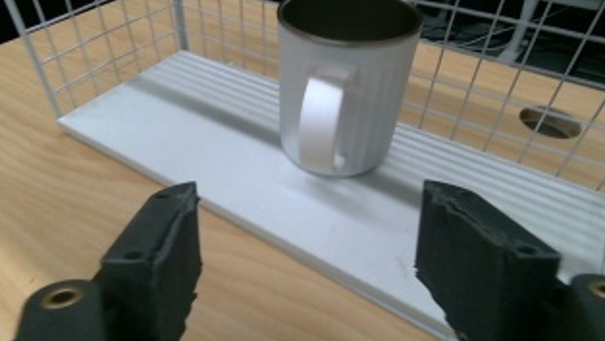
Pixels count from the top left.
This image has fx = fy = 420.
Please estimate how far the spot at pixel (x=4, y=255) lies from the spot at pixel (x=288, y=18). In cm, please. Round it.
Answer: 23 centimetres
Of the white ribbed mug and the spot at pixel (x=338, y=195), which is a longer way from the camera?
Answer: the spot at pixel (x=338, y=195)
The spot at pixel (x=420, y=141) — depth? In cm, please. Round it.
Answer: 33 centimetres
